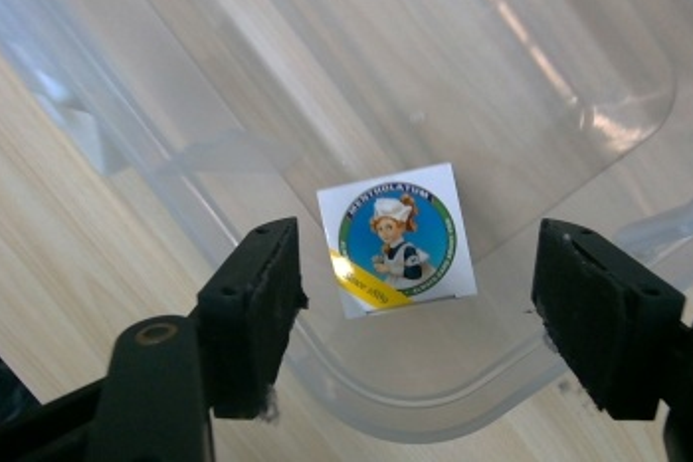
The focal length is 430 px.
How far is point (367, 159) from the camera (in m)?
0.204
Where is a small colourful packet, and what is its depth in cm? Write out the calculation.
Position in the image: (395, 231)
Opposite edges: (331, 254), (463, 228)
Apparent size = sqrt((463 - 331)**2 + (254 - 228)**2) = 135 px
True size ~ 4.4 cm
Depth = focal length * true size / apparent size = 430 * 4.4 / 135 = 14.0 cm
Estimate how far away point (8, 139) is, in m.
0.208
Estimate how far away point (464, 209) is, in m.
0.206
